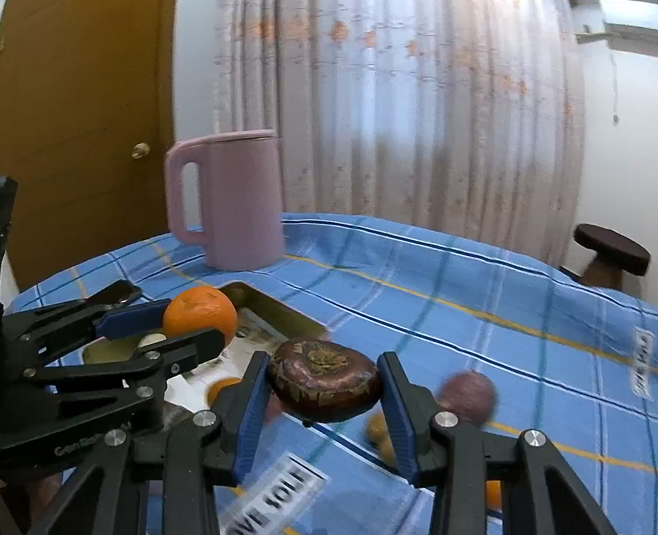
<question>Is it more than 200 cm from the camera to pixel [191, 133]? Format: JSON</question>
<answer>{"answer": false}</answer>
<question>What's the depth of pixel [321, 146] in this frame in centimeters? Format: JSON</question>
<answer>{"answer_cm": 109.8}</answer>
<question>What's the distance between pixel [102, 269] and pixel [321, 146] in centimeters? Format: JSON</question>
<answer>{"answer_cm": 89.3}</answer>
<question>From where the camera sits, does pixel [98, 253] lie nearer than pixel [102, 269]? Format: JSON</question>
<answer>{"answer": false}</answer>
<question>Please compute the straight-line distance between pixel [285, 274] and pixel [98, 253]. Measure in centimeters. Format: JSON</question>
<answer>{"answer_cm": 92.7}</answer>
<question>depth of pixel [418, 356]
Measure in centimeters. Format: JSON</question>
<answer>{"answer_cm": 29.1}</answer>
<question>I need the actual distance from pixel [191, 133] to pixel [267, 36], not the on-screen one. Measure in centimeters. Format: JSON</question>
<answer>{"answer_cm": 43.5}</answer>
